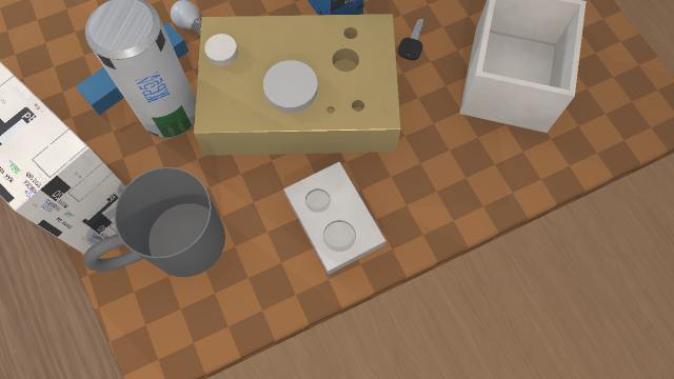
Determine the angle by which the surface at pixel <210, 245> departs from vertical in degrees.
2 degrees

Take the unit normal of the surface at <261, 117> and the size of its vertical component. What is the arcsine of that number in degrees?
90 degrees

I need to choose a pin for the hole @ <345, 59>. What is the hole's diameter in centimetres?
2.4 cm

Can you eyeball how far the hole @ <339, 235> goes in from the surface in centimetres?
0.5 cm

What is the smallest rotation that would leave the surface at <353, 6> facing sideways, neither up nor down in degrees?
0 degrees

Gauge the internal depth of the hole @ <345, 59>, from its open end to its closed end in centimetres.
1.7 cm

